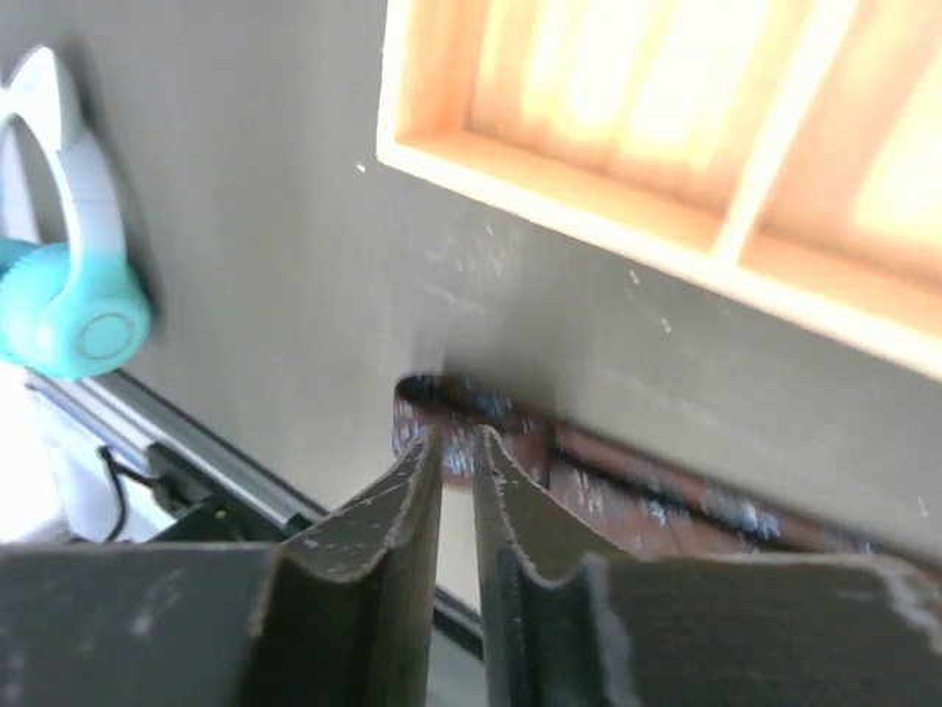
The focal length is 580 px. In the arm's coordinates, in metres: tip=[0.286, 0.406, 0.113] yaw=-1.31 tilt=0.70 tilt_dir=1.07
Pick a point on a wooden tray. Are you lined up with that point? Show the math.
Wooden tray: pixel (741, 146)
Where the gripper would land if lowered straight down: (591, 325)
Error right in the picture ≈ 0.044 m
Error up in the picture ≈ 0.068 m
Picture right, in the arm's axes = (cos(yaw), sin(yaw)) = (cos(-1.31), sin(-1.31)) = (0.258, -0.966)
Picture up, in the arm's axes = (-sin(yaw), cos(yaw)) = (0.966, 0.258)
Move = error right × picture right + error up × picture up = 0.044 × (0.258, -0.966) + 0.068 × (0.966, 0.258) = (0.077, -0.025) m
Goal = tip + move = (0.286, 0.406) + (0.077, -0.025) = (0.363, 0.381) m
Distance to move = √(0.077² + (-0.025)²) = 0.081 m
Lined up (within 0.02 m)? 0.081 ≥ 0.02, so no
